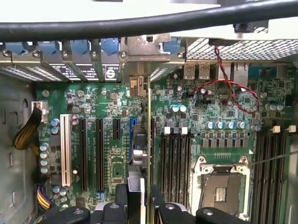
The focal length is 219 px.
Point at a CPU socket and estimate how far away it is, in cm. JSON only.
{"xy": [220, 193], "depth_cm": 28.2}
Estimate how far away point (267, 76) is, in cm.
26.8
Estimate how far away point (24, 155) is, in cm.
24.3
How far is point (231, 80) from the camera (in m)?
0.24
